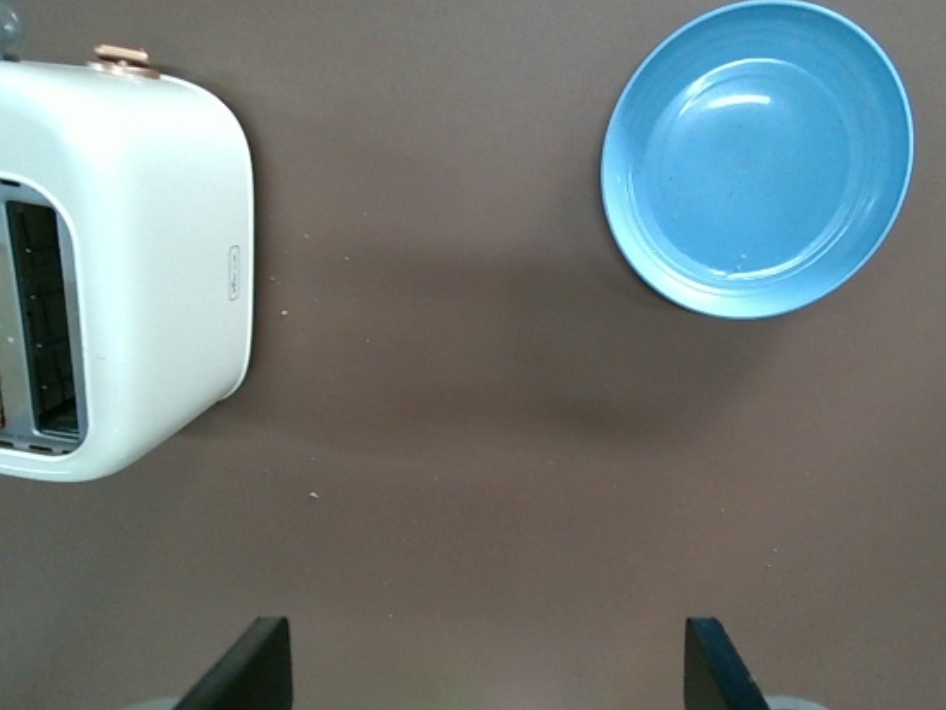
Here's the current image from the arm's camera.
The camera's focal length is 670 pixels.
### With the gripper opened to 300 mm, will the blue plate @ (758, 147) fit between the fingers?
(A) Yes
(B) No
(A) Yes

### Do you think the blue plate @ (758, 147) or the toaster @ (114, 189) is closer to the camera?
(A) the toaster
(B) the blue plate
(A) the toaster

